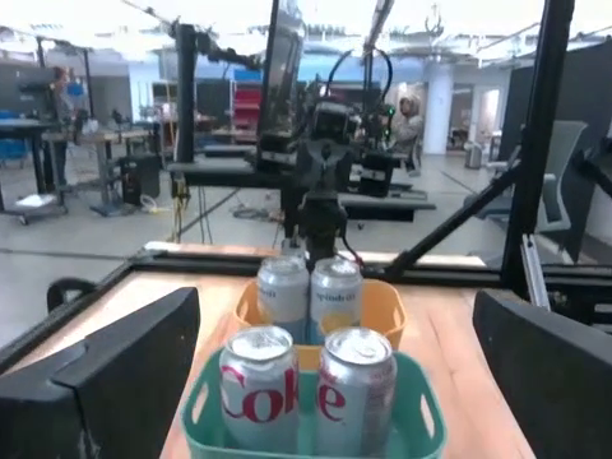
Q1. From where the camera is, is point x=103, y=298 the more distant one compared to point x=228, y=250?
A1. no

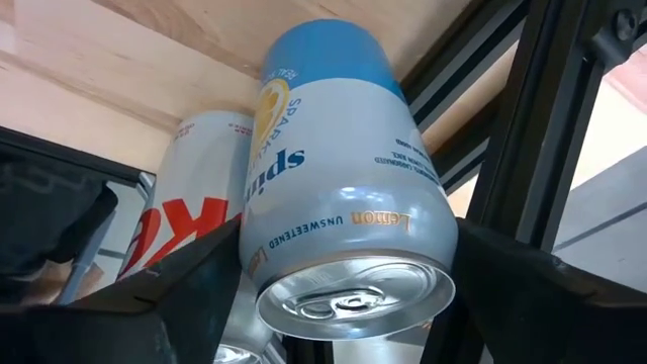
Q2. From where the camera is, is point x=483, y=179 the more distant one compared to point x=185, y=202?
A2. no

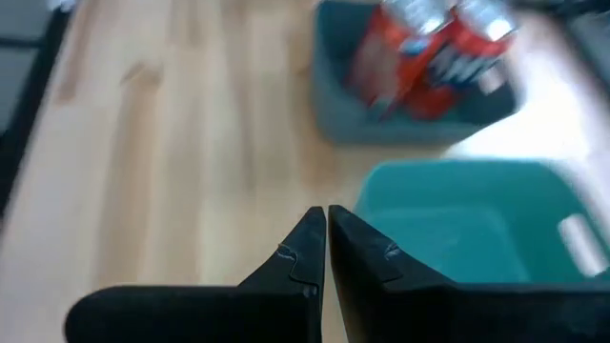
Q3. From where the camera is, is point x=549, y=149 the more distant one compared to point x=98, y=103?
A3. yes

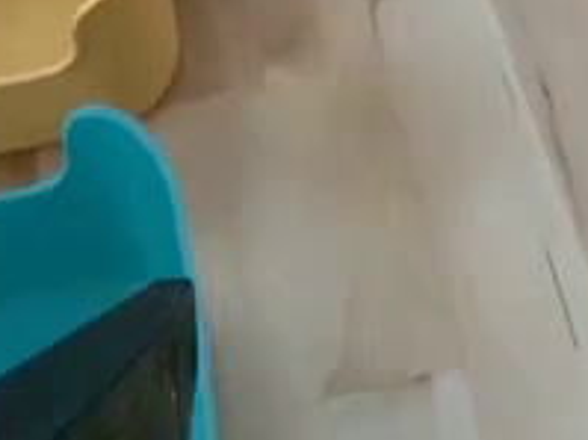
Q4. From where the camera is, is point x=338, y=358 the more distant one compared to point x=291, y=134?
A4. no

